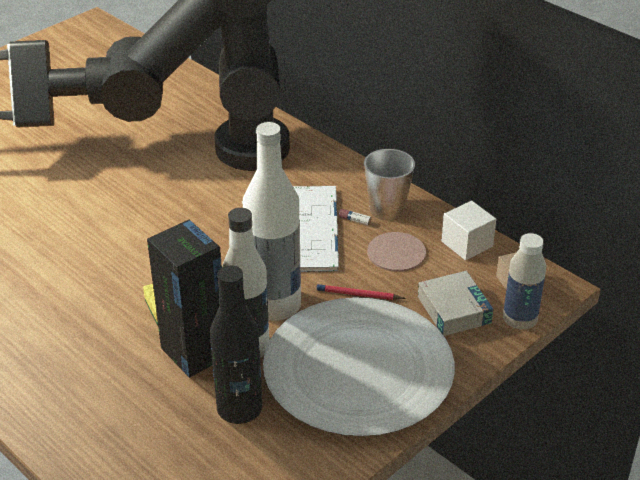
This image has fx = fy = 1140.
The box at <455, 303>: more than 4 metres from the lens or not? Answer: No
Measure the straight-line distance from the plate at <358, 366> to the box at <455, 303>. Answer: 0.17 metres
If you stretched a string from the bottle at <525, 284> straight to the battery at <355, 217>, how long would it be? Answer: 0.34 metres
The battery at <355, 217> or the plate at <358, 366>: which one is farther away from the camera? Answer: The battery
